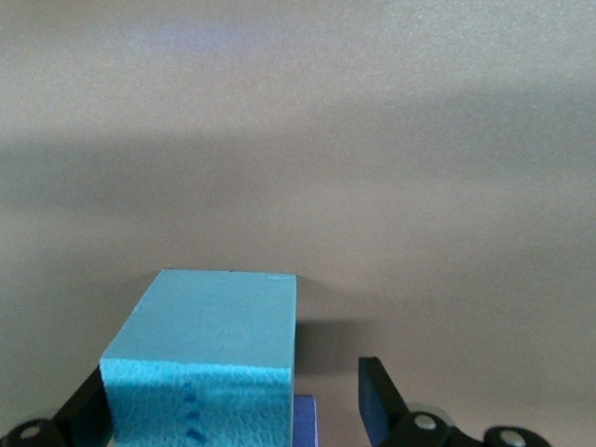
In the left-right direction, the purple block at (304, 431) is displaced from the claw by 2.6 centimeters right.
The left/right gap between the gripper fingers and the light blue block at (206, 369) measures 0.8 centimeters left.
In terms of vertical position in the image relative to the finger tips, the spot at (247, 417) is further down.
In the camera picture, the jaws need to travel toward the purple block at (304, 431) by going down.
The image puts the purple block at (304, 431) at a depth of 17.1 centimeters.
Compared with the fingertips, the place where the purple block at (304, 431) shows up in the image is lower.
